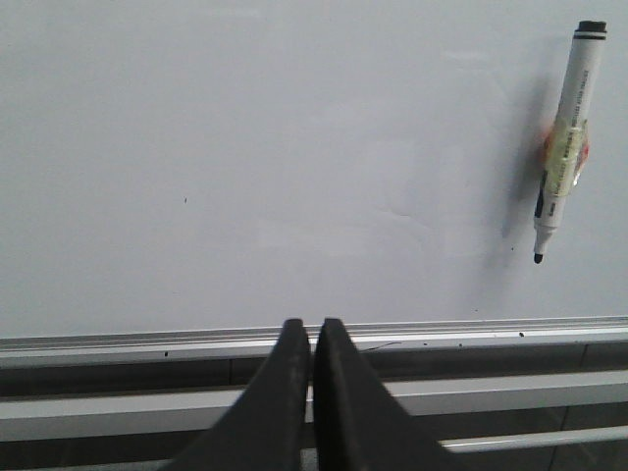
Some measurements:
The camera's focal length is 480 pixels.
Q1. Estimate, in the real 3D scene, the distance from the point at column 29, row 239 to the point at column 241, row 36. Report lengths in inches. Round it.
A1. ~6 inches

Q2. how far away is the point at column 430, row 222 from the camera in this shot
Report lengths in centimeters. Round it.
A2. ~30 centimeters

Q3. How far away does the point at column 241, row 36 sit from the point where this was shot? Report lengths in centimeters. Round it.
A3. ~24 centimeters

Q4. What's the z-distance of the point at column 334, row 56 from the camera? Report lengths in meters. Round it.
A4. ~0.25 meters

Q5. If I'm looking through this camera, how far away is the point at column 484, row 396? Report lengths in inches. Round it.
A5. ~14 inches

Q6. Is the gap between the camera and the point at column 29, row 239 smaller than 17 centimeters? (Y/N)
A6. N

